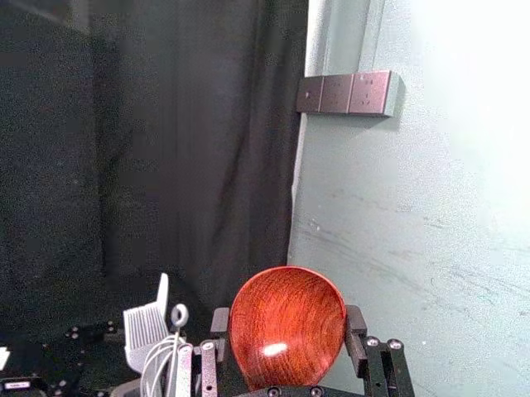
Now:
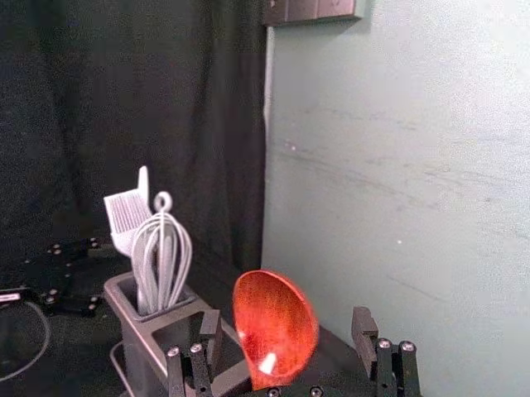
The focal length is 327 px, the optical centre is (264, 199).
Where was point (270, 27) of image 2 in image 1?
[303, 114]
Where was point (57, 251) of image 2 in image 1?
[74, 335]
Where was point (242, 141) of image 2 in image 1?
[268, 217]
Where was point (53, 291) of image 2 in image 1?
[63, 382]
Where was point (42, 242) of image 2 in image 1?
[65, 302]
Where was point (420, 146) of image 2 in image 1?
[447, 246]
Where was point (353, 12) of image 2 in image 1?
[383, 112]
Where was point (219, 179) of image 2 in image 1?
[242, 251]
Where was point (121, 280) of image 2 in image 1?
[128, 391]
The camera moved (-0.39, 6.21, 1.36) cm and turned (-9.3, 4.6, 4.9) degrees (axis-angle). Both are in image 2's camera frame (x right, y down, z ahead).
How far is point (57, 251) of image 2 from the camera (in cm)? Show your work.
Same point in image 1: (74, 335)
Lens distortion: small
Corrected for the turn = (74, 335) rotated by (9.3, -4.6, -4.9) degrees = (60, 298)
Shift in y = 298 − 251 = 47 px
Pixels from centre = 298 − 199 = 99 px
Depth = (focal length × move down − pixels from centre × move ahead) / shift = (327 × 6.21 − 99 × 1.36) / 47 = (2030.67 − 134.64) / 47 = 1896.03 / 47 = 40.3 cm
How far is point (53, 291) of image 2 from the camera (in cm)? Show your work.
Same point in image 1: (63, 382)
Lens distortion: small
Corrected for the turn = (63, 382) rotated by (9.3, -4.6, -4.9) degrees = (57, 341)
Shift in y = 341 − 291 = 50 px
Pixels from centre = 341 − 199 = 142 px
Depth = (focal length × move down − pixels from centre × move ahead) / shift = (327 × 6.21 − 142 × 1.36) / 50 = (2030.67 − 193.12) / 50 = 1837.55 / 50 = 36.8 cm
